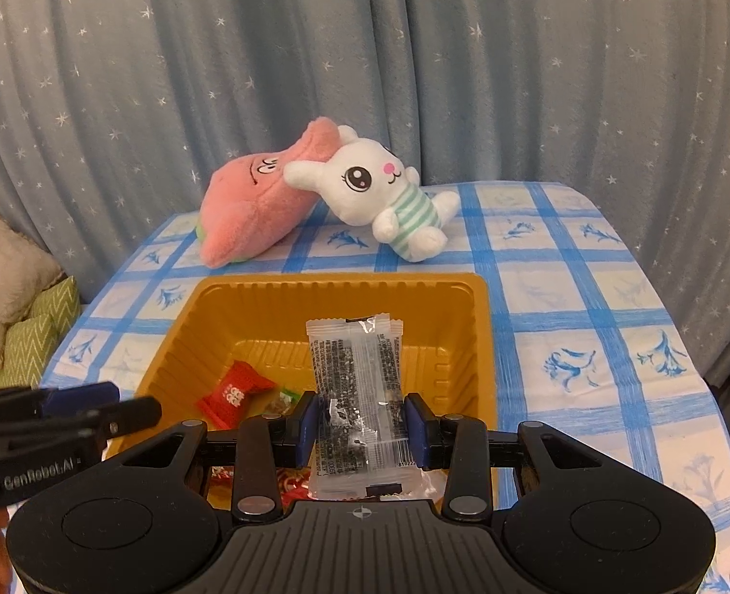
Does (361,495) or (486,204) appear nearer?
(361,495)

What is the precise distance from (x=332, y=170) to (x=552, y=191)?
0.377 m

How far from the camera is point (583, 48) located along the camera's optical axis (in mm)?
419

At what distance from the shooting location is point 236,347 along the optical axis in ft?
1.154

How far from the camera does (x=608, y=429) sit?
0.742ft

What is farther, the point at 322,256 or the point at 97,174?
the point at 97,174

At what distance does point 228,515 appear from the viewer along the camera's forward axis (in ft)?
0.176

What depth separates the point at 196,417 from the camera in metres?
0.289

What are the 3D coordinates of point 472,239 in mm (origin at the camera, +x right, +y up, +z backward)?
(136, 73, -439)

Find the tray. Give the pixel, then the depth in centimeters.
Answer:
[338,282], 30.2 centimeters

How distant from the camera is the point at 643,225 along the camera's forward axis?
22.79 inches

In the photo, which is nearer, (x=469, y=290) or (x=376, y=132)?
(x=469, y=290)

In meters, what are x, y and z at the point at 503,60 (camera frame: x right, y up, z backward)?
(0.223, 0.384, -0.462)

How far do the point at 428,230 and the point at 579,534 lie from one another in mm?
345

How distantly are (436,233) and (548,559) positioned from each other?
1.133 feet

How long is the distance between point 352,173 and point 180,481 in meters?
0.341

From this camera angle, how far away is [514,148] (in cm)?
56.5

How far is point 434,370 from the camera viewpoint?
299 millimetres
